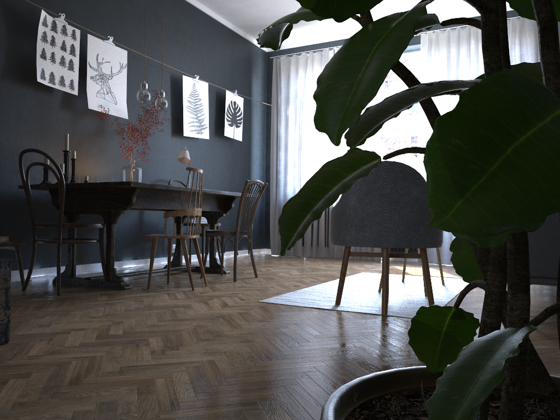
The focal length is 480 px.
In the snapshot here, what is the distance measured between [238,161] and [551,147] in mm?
6210

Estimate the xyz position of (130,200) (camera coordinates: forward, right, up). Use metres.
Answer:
(3.29, -1.01, 0.11)

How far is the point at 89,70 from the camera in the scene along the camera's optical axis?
4182 millimetres

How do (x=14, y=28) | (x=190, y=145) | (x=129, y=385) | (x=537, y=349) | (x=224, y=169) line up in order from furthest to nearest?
(x=224, y=169), (x=190, y=145), (x=14, y=28), (x=537, y=349), (x=129, y=385)

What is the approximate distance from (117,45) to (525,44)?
4291 mm

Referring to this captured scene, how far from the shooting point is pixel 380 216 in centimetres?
256

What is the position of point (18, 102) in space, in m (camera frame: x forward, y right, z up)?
(3.71, -2.00, 0.88)

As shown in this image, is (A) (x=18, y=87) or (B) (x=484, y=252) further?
(A) (x=18, y=87)

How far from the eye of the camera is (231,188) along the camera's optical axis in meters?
6.31

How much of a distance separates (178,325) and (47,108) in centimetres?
260

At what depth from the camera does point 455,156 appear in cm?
31

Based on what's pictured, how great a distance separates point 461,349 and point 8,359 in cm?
170

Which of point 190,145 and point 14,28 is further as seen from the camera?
point 190,145

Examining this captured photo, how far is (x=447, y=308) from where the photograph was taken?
1.88 ft

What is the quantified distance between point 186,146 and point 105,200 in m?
2.21

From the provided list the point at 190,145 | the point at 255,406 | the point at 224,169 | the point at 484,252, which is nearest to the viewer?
the point at 484,252

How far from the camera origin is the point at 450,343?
0.60 metres

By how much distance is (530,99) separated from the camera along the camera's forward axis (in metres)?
0.33

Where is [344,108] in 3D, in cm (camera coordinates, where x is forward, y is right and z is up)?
(37, 5, 8)

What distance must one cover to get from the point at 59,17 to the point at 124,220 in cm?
183

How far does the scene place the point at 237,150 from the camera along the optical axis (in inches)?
253

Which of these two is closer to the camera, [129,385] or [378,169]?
[129,385]

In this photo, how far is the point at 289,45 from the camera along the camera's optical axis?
6.90 meters
